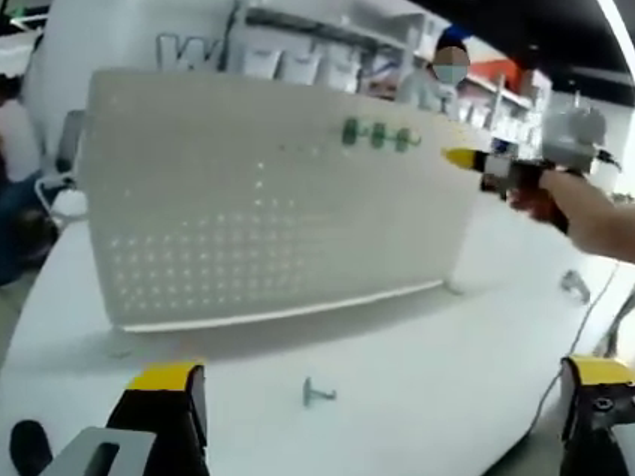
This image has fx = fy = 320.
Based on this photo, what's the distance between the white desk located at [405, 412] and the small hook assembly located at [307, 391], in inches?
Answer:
5.1 inches
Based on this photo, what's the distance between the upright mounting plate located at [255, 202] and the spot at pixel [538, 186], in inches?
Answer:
14.2 inches
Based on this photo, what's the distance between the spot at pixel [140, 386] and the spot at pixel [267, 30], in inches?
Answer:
116.8 inches
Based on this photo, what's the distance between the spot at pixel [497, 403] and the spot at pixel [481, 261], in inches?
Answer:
22.5 inches
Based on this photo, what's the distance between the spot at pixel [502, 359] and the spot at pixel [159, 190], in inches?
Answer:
23.3 inches
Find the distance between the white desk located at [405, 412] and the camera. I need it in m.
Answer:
0.365 meters
